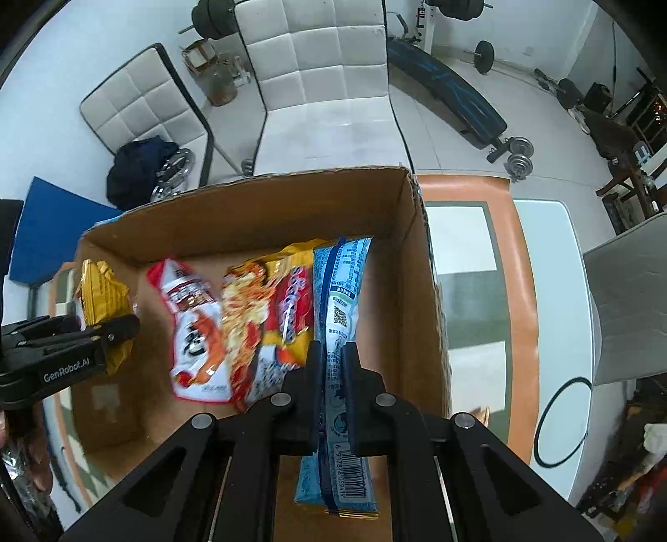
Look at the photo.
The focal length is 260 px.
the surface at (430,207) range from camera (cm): 25.4
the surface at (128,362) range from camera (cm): 24.0
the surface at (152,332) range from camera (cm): 25.5
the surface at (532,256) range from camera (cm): 23.2
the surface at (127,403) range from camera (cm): 22.1
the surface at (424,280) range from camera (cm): 14.3
